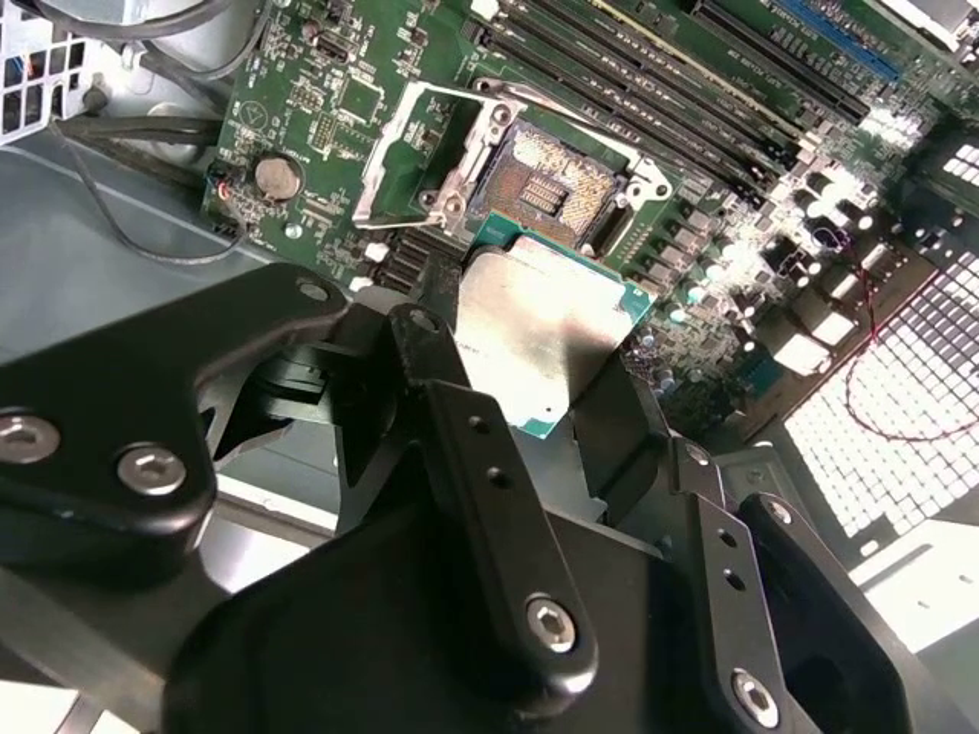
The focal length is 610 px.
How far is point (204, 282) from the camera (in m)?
0.27
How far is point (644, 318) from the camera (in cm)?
32.3
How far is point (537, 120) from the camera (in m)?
0.26
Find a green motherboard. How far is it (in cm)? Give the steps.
Pixel: (684, 144)
Opposite edges: (205, 201), (887, 201)
Size in pixels = 887 − 205 = 682 px
Real size ≈ 32.6 cm
Depth = focal length × real size ÷ size in pixels = 610 × 32.6 ÷ 682 = 29.2 cm
